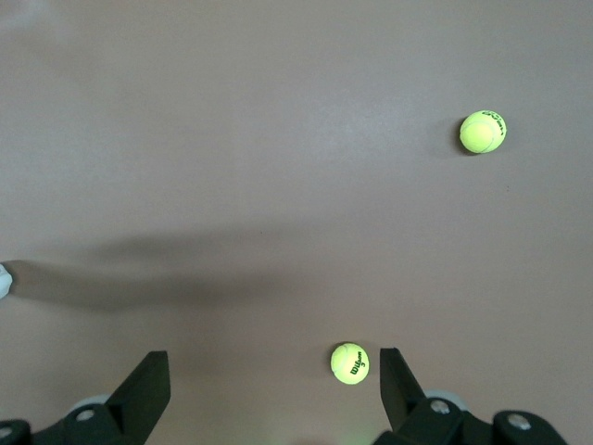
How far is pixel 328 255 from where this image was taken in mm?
652

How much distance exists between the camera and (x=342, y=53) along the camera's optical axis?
0.60 m

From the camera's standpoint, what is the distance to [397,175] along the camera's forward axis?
0.63 m

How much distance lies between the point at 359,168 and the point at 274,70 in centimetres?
22.0

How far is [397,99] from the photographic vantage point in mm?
606

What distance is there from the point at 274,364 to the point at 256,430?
0.490ft

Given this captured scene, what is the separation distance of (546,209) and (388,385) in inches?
25.27

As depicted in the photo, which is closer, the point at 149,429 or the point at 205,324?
the point at 149,429

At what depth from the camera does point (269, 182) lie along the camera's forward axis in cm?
63.5

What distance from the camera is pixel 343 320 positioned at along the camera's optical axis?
0.67 metres

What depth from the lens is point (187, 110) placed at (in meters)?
0.62

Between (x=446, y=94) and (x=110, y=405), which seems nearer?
(x=110, y=405)

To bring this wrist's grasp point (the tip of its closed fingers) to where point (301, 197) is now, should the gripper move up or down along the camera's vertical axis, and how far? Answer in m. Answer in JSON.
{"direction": "up", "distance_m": 0.106}

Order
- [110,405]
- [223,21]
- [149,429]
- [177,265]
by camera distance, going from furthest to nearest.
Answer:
[177,265]
[223,21]
[149,429]
[110,405]

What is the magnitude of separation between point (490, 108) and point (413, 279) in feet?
1.06

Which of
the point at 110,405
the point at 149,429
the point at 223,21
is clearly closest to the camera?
the point at 110,405

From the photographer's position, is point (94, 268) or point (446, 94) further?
point (94, 268)

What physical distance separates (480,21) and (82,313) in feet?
2.89

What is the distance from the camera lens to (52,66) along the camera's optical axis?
0.62 meters

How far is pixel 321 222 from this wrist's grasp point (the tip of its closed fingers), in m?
0.49

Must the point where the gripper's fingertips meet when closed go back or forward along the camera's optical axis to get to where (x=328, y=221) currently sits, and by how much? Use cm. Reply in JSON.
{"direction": "forward", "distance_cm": 47.9}

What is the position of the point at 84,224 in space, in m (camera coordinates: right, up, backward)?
(-0.395, -0.002, -0.658)

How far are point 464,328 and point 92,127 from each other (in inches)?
30.29

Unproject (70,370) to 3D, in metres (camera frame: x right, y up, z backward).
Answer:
(-0.452, -0.290, -0.704)

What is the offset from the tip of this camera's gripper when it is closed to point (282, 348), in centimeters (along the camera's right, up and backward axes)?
(-2.1, -17.7, -51.9)

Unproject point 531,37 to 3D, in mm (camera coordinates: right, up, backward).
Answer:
(382, 306, -583)

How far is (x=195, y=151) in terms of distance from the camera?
63.1cm
